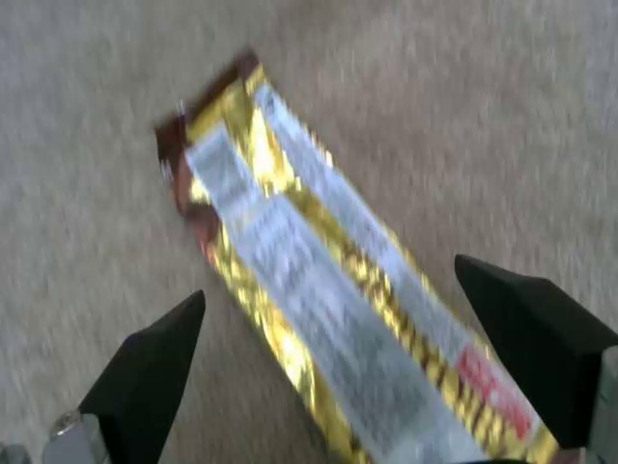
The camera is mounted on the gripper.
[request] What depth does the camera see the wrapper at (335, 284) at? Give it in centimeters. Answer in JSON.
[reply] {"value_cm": 13.0}
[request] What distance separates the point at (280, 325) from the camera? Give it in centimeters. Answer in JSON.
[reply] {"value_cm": 12.7}
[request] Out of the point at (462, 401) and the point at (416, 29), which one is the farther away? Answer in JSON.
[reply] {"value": "point at (416, 29)"}
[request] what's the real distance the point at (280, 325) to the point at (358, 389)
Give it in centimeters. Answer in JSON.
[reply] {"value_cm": 3.5}
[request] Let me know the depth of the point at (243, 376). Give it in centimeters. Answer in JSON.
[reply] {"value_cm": 12.6}
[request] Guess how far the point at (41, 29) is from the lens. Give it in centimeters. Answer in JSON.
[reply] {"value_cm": 18.2}
